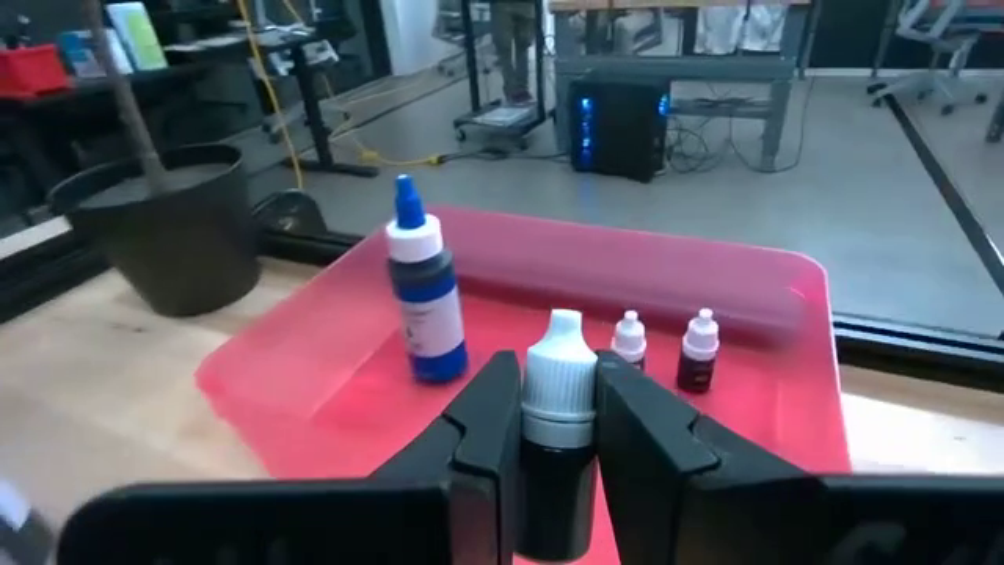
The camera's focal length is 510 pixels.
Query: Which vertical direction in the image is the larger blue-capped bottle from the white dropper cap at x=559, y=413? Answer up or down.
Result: Up
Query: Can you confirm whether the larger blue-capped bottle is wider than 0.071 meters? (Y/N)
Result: N
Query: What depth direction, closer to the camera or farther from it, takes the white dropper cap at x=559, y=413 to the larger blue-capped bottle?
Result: Farther
